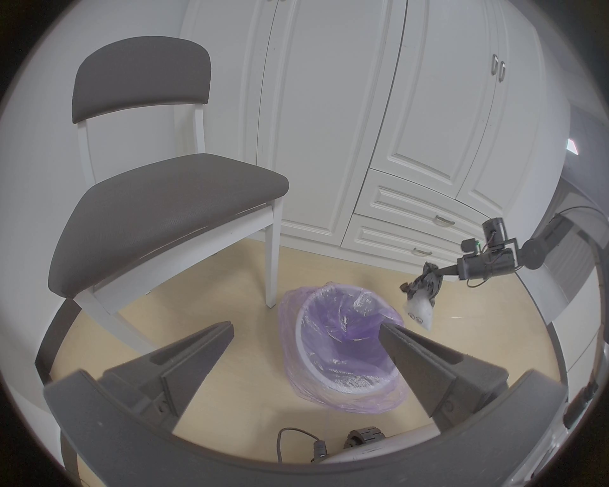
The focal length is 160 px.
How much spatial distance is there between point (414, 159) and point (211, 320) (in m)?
0.877

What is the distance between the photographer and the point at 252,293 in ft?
1.907

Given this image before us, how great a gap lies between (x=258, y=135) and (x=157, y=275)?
53.8cm

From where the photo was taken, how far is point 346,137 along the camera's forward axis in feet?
1.539

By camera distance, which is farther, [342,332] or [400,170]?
[400,170]

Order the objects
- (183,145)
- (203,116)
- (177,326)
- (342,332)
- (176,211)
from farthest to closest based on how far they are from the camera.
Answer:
(183,145)
(203,116)
(177,326)
(342,332)
(176,211)

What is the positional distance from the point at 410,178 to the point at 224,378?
87.2 centimetres

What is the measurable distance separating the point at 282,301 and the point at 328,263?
0.444 metres

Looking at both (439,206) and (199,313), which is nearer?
(199,313)

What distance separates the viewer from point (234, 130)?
0.494 metres

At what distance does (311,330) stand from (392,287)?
0.587 metres

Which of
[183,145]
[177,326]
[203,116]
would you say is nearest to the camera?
[177,326]

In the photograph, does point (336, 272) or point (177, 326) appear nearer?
point (177, 326)

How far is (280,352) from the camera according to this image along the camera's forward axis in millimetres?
438

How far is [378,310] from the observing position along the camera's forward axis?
0.335 m

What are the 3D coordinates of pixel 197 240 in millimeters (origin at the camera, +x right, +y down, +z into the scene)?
(-149, -5, 206)

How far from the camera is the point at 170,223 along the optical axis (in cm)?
14.4

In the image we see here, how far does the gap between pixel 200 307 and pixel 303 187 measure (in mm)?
572

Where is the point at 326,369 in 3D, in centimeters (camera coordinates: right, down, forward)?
(3.8, 20.6, 23.0)

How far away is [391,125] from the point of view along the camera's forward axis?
0.416 metres

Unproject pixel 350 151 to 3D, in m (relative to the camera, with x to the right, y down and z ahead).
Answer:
(0.157, -0.311, 0.493)

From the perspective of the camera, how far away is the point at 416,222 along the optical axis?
602 millimetres

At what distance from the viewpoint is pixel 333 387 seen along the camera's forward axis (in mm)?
206
